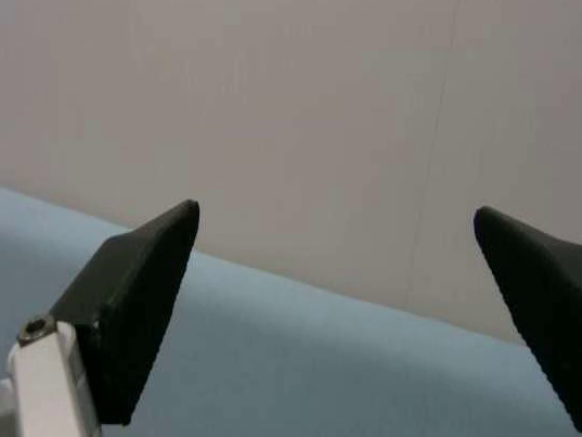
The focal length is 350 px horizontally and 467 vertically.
straight-line distance the pale wall @ 310,98 to point 199,167: 19.8 centimeters
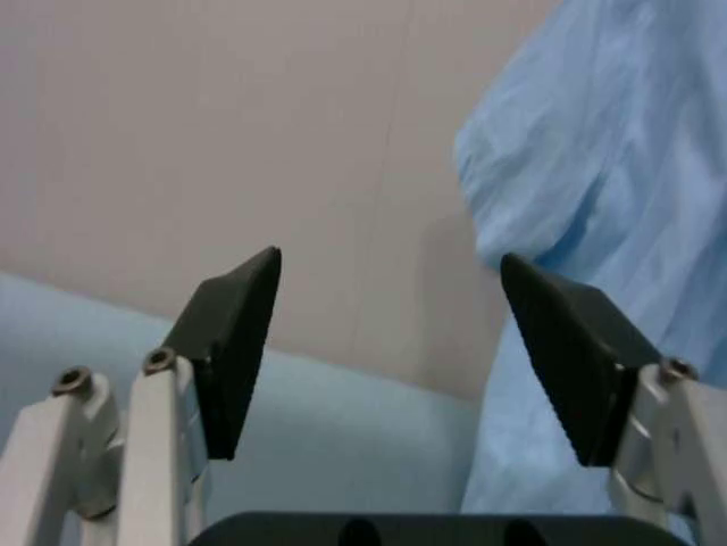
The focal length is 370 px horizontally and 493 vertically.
straight-line distance point 349,469 to point 372,314: 16.8 centimeters
